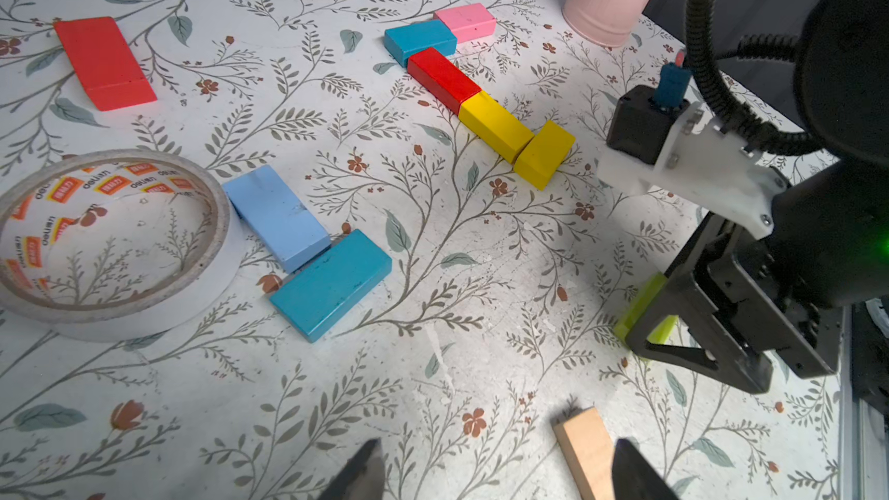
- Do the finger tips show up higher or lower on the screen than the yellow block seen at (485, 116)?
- Lower.
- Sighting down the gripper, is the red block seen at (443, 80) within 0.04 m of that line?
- Nope.
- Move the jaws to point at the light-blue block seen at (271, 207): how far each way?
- Left: 0.131 m; up: 0.022 m.
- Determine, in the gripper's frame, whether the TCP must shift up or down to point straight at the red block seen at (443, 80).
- Up.
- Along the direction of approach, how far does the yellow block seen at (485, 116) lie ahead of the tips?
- 0.247 m.
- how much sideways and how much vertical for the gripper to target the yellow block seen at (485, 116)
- Left: 0.009 m; up: 0.056 m.
